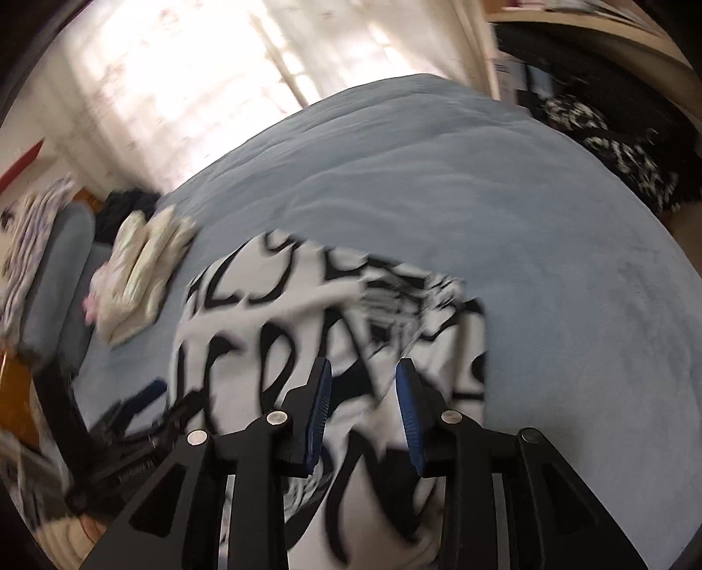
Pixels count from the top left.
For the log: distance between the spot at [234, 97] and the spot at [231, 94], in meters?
Close to 0.023 m.

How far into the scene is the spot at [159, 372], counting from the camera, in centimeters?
About 42.7 cm.

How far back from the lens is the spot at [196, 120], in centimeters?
Close to 107.9 cm.

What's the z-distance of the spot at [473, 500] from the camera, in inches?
Approximately 1.9 in.

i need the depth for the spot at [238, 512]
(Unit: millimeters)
Roughly 43 mm from the viewpoint.

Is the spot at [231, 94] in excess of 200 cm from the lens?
No

